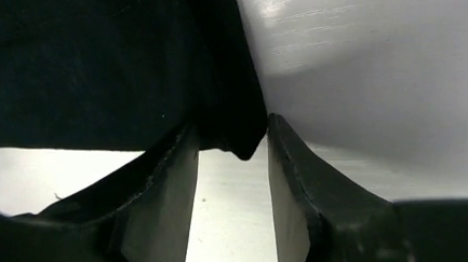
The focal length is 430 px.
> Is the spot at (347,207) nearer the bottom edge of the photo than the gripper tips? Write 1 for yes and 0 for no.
1.
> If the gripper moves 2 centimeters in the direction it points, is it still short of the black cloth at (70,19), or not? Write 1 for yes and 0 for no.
1
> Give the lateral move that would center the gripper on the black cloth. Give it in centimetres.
Should be 6.2 centimeters left.
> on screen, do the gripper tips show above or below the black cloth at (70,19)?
The gripper tips appear below the black cloth at (70,19) in the picture.
